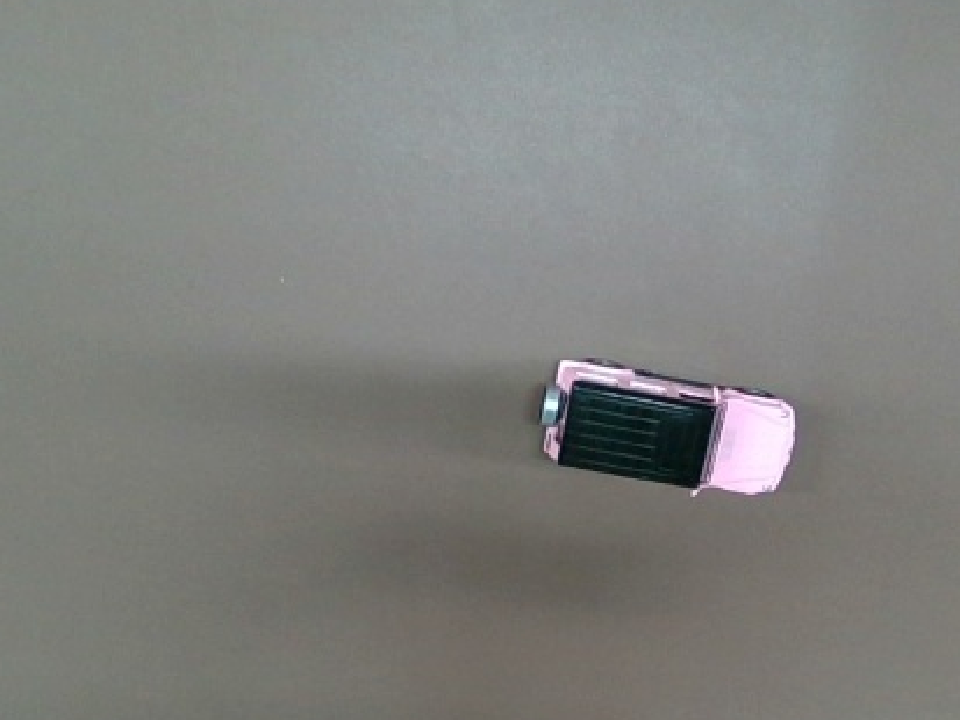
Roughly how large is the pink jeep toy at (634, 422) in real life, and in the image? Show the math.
Actual size: about 12.4 cm
Edge pixels: (541, 404), (788, 453)
Size in pixels = sqrt((788 - 541)^2 + (453 - 404)^2) = 252 px
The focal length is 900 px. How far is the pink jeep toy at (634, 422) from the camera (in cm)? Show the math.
Depth = focal length * actual size / size in pixels = 900 * 12.4 / 252 = 44.3 cm
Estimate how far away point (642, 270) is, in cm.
46.3
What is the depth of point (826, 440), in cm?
48.4
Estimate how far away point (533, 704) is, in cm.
50.9
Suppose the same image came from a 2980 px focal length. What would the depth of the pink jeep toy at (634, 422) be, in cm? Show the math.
Depth = focal length * actual size / size in pixels = 2980 * 12.4 / 252 = 146.6 cm
